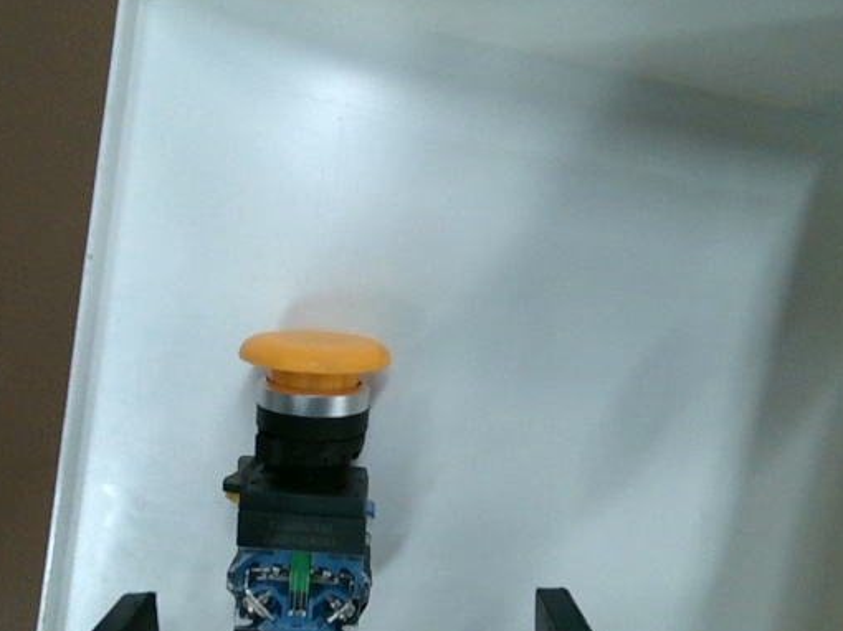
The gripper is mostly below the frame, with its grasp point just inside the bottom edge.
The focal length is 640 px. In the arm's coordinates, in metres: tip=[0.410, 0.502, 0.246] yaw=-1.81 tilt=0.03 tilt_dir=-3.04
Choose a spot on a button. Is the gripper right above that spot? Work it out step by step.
Button: at (308, 481)
Spot straight below the gripper: (349, 567)
Offset right in the picture ≈ -0.013 m
Offset up in the picture ≈ 0.023 m
Picture right, in the arm's axes = (cos(yaw), sin(yaw)) = (cos(-1.81), sin(-1.81)) = (-0.237, -0.972)
Picture up, in the arm's axes = (-sin(yaw), cos(yaw)) = (0.972, -0.237)
Move = offset right · picture right + offset up · picture up = -0.013 · (-0.237, -0.972) + 0.023 · (0.972, -0.237) = (0.025, 0.007) m
Target = tip + move = (0.410, 0.502) + (0.025, 0.007) = (0.435, 0.509) m
Distance to move = √(0.025² + 0.007²) = 0.026 m
Lined up (within 0.02 m)? 0.026 ≥ 0.02, so no
